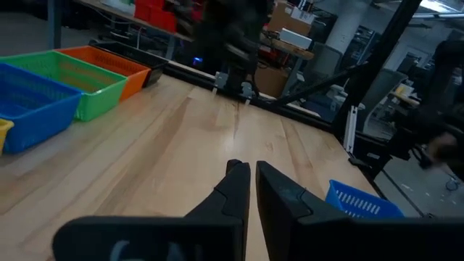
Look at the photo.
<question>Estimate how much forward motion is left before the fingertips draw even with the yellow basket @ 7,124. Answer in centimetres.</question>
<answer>roughly 13.9 centimetres</answer>
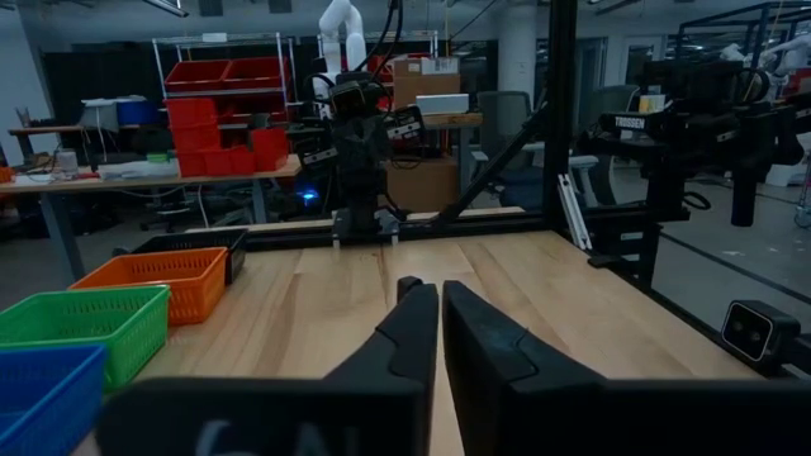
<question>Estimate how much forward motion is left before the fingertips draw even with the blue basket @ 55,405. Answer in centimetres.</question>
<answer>roughly 14.8 centimetres</answer>
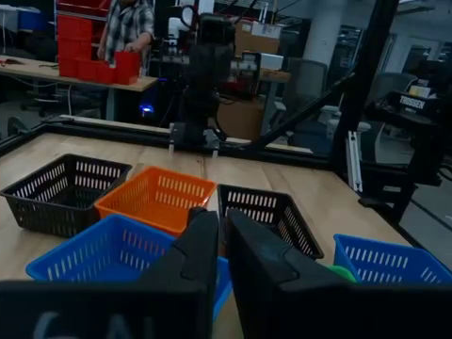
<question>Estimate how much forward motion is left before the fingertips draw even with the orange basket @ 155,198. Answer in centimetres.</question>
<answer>roughly 37.3 centimetres</answer>
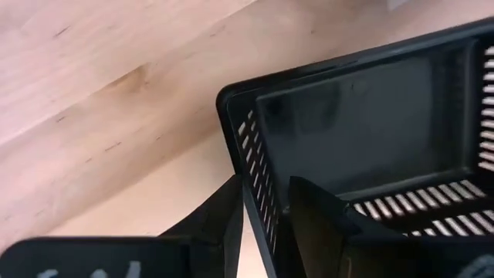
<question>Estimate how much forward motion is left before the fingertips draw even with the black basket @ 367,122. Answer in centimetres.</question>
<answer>roughly 6.8 centimetres</answer>
